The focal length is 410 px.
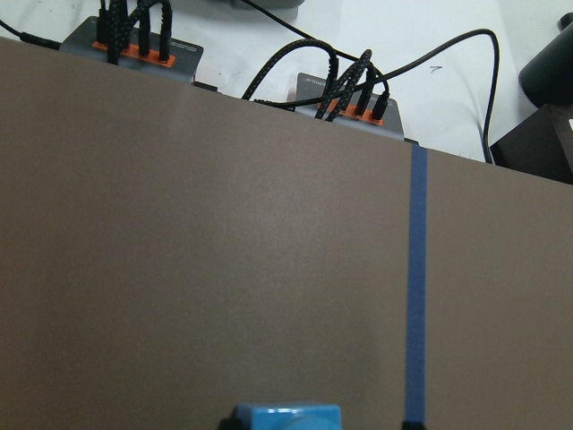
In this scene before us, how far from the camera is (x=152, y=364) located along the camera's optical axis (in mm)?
168

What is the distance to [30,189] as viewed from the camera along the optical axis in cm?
18.1

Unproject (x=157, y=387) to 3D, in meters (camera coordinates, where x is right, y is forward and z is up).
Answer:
(-0.052, 0.165, -0.069)

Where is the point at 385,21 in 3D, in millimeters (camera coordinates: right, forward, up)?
(104, 439, 203)

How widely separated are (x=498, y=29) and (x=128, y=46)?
0.415m

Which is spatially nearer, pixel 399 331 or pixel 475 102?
pixel 399 331

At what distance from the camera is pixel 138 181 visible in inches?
7.68

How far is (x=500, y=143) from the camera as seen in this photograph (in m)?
0.394

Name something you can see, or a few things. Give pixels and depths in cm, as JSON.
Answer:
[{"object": "small light-blue block", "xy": [287, 417], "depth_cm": 14.7}]

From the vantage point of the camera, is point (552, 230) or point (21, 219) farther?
point (552, 230)

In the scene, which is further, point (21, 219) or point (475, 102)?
point (475, 102)

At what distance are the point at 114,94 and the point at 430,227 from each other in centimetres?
18.0

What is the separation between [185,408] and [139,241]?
0.073 meters

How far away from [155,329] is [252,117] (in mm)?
119

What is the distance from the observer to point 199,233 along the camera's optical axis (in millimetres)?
193

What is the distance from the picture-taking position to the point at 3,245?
0.170 metres

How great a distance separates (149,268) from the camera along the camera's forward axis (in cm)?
18.2

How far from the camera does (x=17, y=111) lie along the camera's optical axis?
0.632 feet
